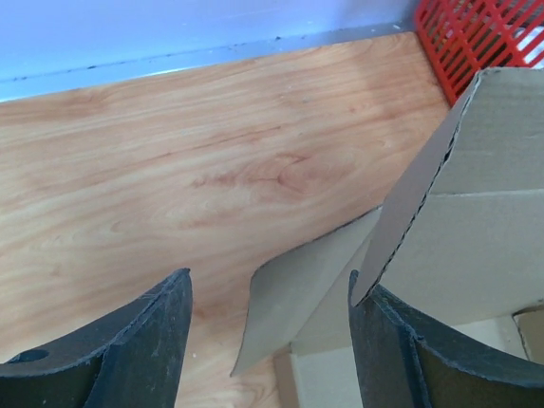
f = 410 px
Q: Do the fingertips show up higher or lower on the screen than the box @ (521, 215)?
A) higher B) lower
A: B) lower
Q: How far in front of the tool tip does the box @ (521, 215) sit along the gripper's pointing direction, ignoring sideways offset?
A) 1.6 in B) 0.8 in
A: A) 1.6 in
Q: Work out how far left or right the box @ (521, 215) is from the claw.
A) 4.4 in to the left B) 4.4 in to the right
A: B) 4.4 in to the right
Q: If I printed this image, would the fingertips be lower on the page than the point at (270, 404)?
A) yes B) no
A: B) no
